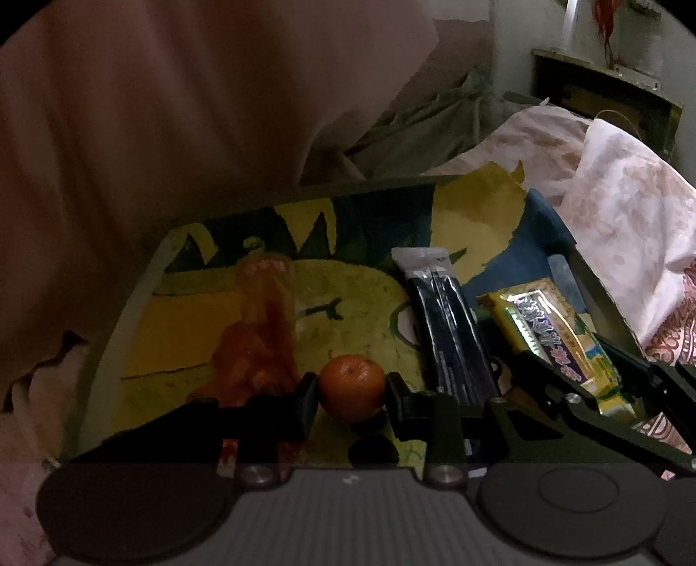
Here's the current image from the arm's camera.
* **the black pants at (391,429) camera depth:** Not in view
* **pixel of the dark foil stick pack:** (448,327)
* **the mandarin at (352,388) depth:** 0.134 metres
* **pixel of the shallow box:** (143,288)
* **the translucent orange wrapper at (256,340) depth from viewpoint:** 0.168 metres
